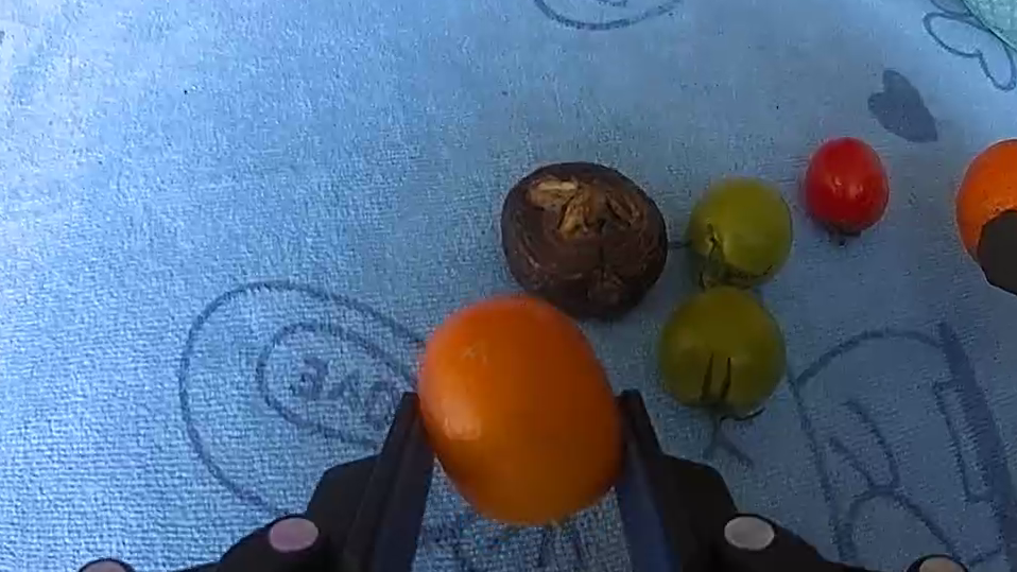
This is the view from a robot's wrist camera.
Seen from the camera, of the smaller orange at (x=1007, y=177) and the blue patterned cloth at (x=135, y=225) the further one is the blue patterned cloth.
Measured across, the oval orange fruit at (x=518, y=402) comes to 3.0 cm.
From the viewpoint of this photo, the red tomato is 16.8 cm away.
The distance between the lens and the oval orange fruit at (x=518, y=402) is 9.7 cm.
